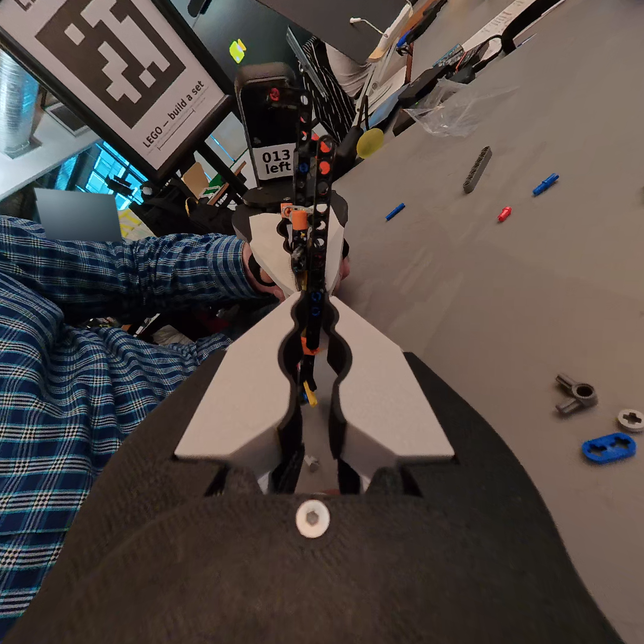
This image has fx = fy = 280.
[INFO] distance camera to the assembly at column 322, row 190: 12.2 centimetres
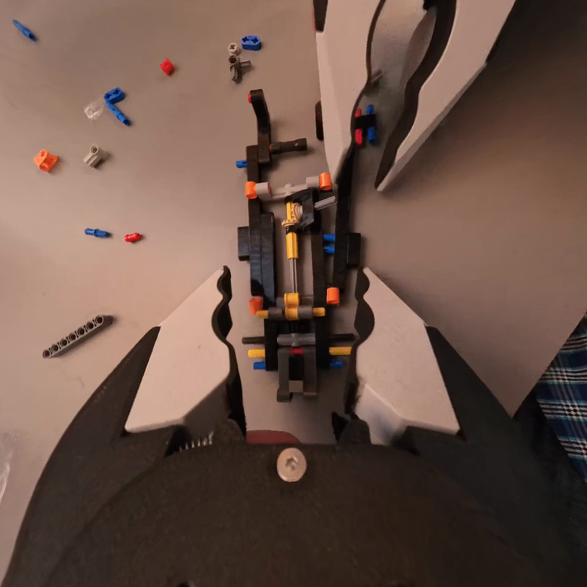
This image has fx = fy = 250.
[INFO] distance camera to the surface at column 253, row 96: 15.5 centimetres
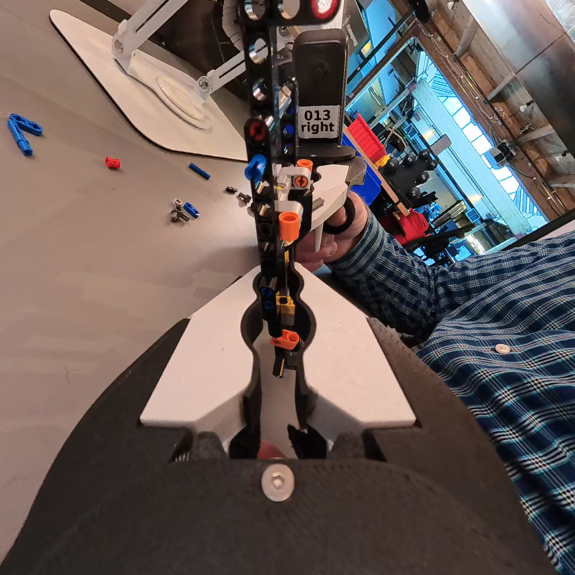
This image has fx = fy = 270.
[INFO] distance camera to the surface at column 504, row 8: 307.8 centimetres
